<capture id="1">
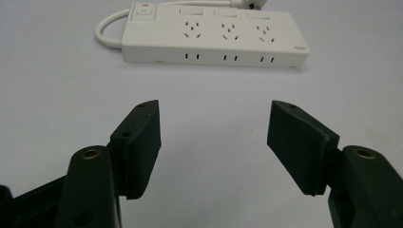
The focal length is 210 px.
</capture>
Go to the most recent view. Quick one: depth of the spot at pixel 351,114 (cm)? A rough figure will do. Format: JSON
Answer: {"answer_cm": 22}
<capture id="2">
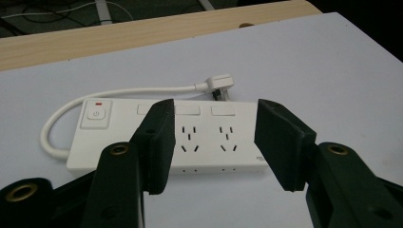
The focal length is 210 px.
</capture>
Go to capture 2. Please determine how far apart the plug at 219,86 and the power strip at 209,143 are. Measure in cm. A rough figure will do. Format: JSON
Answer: {"answer_cm": 8}
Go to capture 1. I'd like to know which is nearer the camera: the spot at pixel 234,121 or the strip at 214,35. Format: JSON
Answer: {"answer": "spot at pixel 234,121"}
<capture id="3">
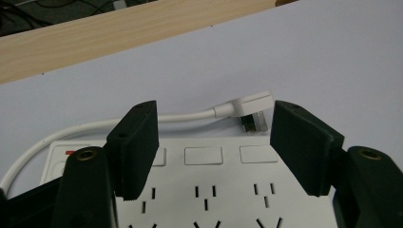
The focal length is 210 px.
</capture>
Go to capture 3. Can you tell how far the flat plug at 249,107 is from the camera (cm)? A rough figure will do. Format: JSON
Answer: {"answer_cm": 17}
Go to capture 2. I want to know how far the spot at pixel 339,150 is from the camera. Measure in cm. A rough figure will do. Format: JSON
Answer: {"answer_cm": 7}
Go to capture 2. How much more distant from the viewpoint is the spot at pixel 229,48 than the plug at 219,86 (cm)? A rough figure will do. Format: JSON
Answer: {"answer_cm": 9}
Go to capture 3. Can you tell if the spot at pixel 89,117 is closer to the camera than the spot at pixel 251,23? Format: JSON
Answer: {"answer": true}
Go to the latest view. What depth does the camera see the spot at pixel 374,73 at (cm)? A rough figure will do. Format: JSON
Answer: {"answer_cm": 24}
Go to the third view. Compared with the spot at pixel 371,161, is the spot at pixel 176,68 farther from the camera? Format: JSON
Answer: {"answer": true}
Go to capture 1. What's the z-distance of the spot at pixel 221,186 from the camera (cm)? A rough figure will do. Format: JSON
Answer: {"answer_cm": 17}
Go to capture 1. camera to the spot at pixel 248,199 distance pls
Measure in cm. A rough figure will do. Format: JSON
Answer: {"answer_cm": 16}
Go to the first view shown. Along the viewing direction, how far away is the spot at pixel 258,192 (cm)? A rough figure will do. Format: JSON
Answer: {"answer_cm": 17}
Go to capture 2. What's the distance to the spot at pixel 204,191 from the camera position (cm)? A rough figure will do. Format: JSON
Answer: {"answer_cm": 23}
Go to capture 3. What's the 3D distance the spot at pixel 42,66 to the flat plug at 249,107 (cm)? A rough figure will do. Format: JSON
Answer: {"answer_cm": 25}
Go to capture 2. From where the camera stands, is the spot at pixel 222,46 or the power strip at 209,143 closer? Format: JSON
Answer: {"answer": "power strip at 209,143"}
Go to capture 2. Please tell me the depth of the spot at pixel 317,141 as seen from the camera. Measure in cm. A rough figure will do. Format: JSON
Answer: {"answer_cm": 28}
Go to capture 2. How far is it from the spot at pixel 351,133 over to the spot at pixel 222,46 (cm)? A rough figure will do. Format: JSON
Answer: {"answer_cm": 25}
